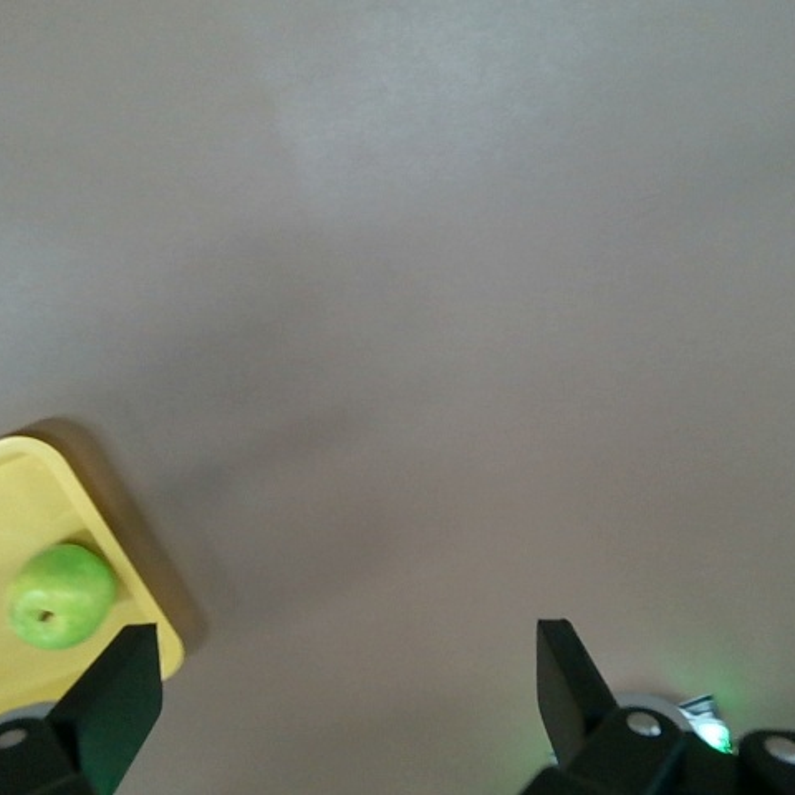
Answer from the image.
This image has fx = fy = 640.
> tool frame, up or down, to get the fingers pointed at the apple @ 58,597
down
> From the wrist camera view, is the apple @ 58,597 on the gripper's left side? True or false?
true
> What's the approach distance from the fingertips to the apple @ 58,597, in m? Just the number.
0.332
